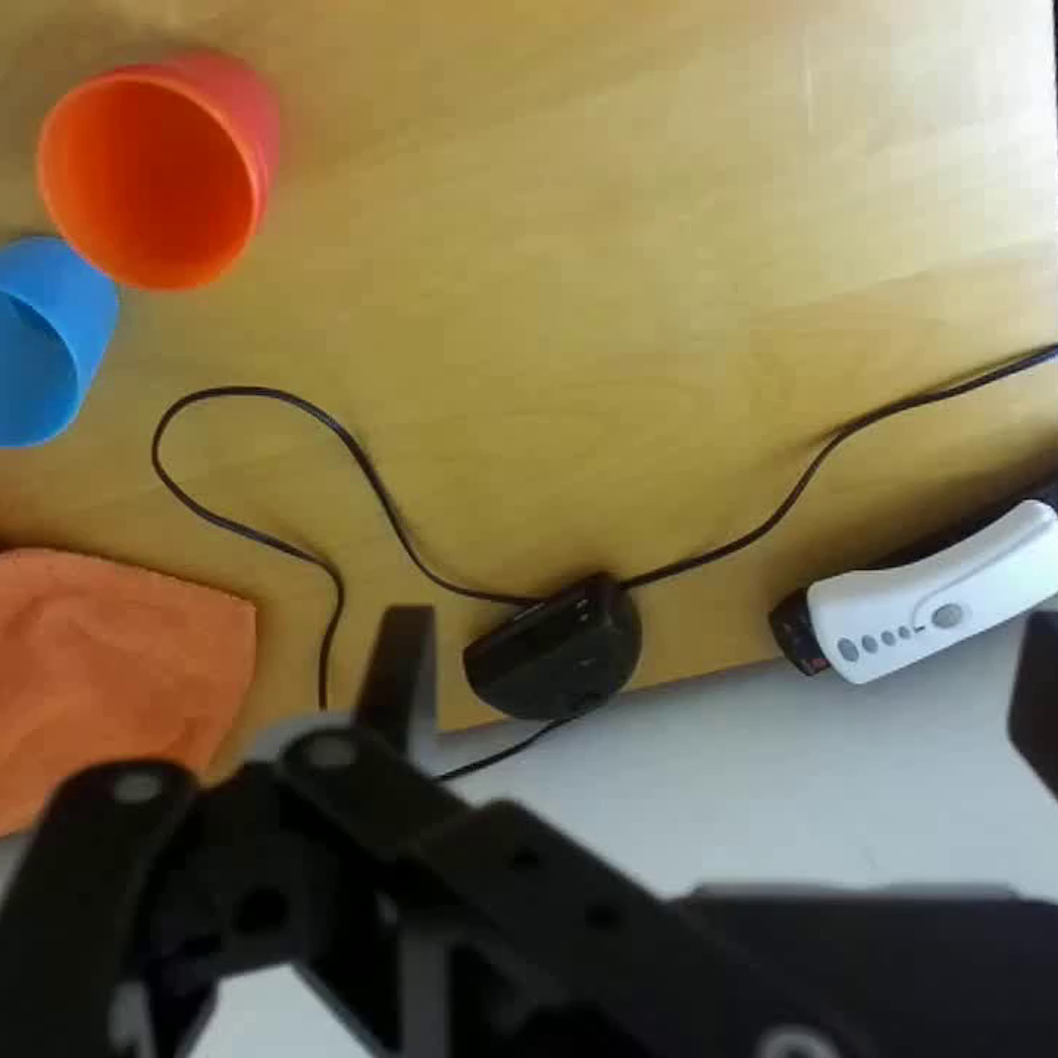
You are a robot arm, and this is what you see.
Is the round orange plastic-looking cup at pixel <157, 130> more than 3 cm in width? Answer yes or no. Answer: yes
